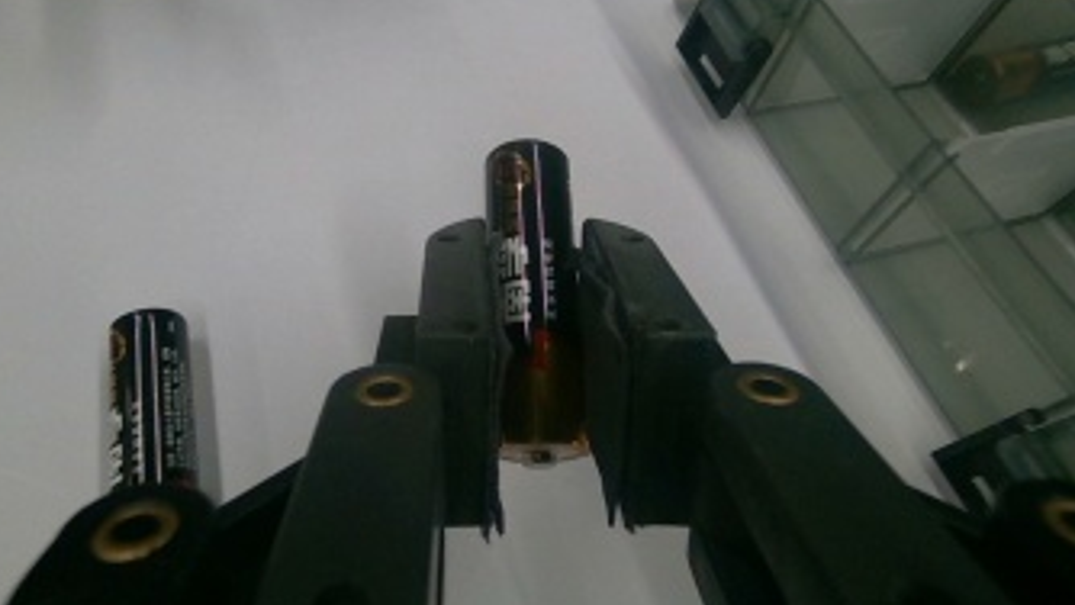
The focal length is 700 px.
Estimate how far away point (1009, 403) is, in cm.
12.7
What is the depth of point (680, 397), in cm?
7.4
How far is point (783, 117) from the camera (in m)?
0.172
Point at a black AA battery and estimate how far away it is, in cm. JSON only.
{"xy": [152, 419], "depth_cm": 12.1}
